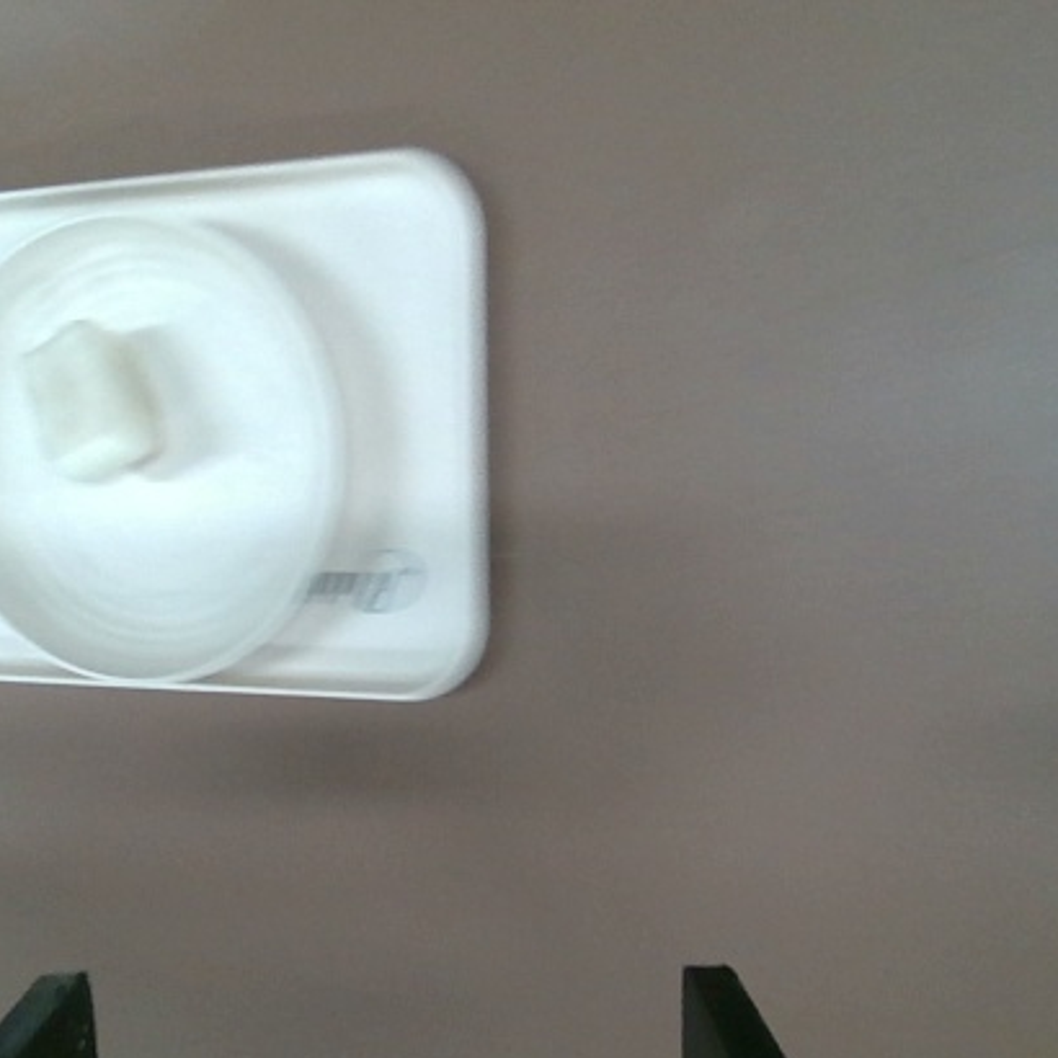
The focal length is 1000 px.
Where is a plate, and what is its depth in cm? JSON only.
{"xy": [166, 568], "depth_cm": 44.8}
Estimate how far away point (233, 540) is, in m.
0.437
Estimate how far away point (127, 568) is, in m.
0.453
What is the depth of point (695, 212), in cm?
37.4
